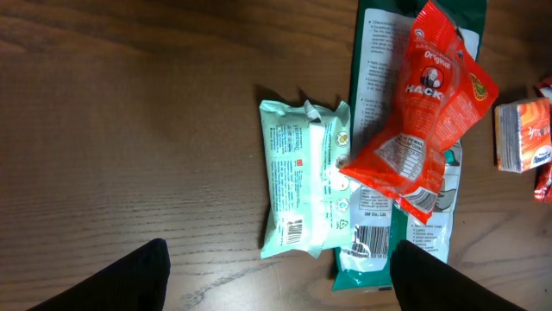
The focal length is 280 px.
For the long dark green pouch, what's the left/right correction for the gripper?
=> 99 millimetres to the right
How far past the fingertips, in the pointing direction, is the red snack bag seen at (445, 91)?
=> 142 millimetres
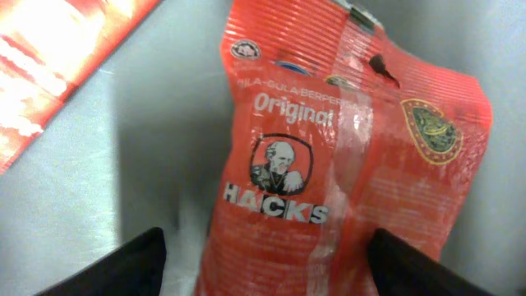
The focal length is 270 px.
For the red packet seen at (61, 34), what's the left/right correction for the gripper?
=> 61 millimetres to the left
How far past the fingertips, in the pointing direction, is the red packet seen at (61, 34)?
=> 17 millimetres
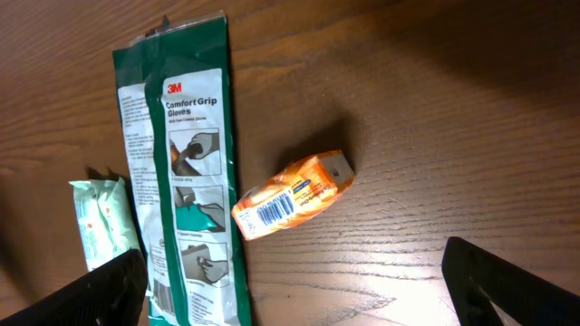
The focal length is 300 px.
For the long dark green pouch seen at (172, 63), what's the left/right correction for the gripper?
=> 100 millimetres to the left
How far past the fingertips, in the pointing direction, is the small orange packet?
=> 77 millimetres
